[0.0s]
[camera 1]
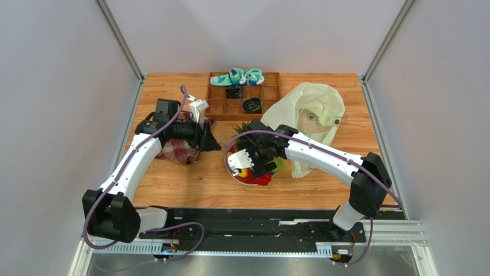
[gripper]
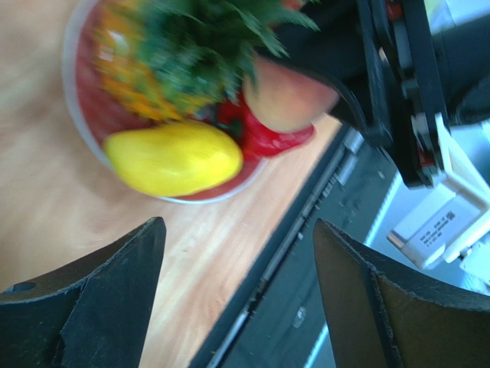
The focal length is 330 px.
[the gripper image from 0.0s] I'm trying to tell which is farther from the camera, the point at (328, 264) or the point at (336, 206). the point at (336, 206)
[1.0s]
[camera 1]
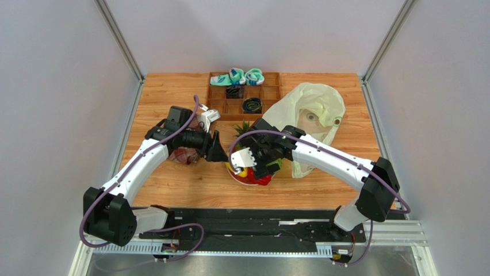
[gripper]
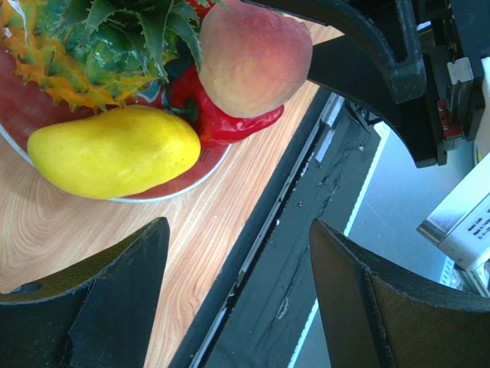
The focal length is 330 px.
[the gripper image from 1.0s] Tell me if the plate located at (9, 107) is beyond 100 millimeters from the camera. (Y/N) Y
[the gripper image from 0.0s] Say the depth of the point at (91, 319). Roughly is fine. approximately 76 millimeters
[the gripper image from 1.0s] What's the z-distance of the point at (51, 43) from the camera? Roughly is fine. approximately 165 millimeters
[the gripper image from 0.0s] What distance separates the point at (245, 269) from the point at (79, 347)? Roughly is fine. approximately 320 millimeters
